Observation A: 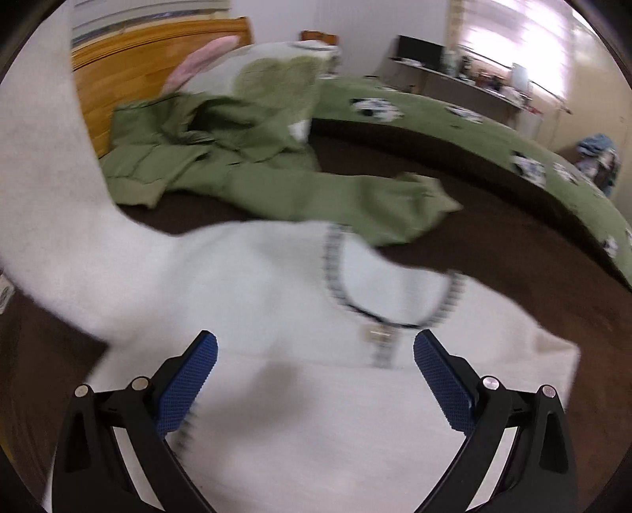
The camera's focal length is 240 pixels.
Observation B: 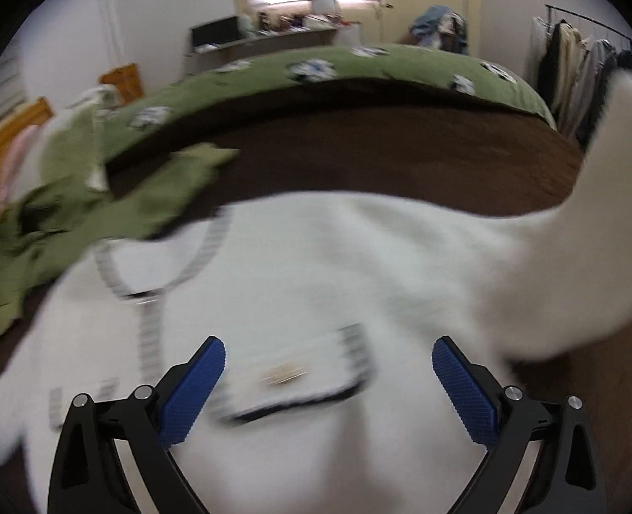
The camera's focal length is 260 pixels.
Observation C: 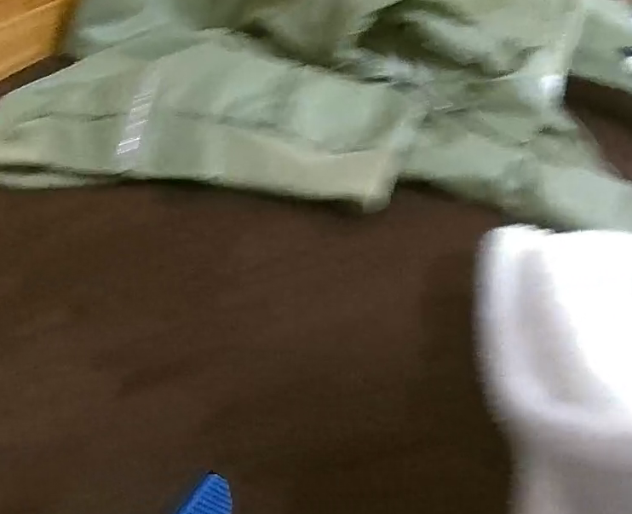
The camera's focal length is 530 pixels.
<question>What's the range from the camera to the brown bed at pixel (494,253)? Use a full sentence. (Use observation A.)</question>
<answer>The distance from the camera to the brown bed at pixel (494,253) is 31.5 cm.</answer>
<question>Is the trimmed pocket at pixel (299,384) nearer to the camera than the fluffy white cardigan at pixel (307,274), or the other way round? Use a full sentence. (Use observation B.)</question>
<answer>Of the trimmed pocket at pixel (299,384) and the fluffy white cardigan at pixel (307,274), the one nearer the lens is the trimmed pocket.</answer>
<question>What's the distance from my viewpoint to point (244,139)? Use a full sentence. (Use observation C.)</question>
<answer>The distance between the lens and point (244,139) is 43.4 cm.</answer>
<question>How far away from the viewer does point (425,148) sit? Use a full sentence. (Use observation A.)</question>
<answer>From where the picture was taken, point (425,148) is about 45.4 cm away.</answer>
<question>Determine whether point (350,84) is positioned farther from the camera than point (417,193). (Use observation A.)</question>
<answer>yes</answer>
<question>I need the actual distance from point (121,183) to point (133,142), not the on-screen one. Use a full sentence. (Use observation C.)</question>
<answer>Point (133,142) lies at a distance from point (121,183) of about 3.5 cm.</answer>
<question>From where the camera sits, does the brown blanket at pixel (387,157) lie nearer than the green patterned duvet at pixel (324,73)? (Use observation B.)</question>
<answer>yes</answer>
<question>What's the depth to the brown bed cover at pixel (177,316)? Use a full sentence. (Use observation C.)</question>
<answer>Relative to the camera, the brown bed cover at pixel (177,316) sits at a depth of 32.4 cm.</answer>
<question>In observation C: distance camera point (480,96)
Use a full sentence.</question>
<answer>Seen from the camera, point (480,96) lies at a depth of 56.0 cm.</answer>
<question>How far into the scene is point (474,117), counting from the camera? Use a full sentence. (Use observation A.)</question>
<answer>Point (474,117) has a depth from the camera of 43.6 cm.</answer>
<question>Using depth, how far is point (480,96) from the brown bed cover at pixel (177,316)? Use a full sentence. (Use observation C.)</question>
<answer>Point (480,96) and the brown bed cover at pixel (177,316) are 42.0 cm apart.</answer>
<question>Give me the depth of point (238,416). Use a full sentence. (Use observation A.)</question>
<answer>Point (238,416) has a depth from the camera of 15.9 cm.</answer>
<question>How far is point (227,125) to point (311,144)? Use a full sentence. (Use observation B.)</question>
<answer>The estimated distance from point (311,144) to point (227,125) is 23.8 cm.</answer>
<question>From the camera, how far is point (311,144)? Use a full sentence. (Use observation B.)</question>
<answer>The picture puts point (311,144) at a depth of 40.6 cm.</answer>
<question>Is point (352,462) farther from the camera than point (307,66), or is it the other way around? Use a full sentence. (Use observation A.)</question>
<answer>Of point (352,462) and point (307,66), the one sitting further away is point (307,66).</answer>
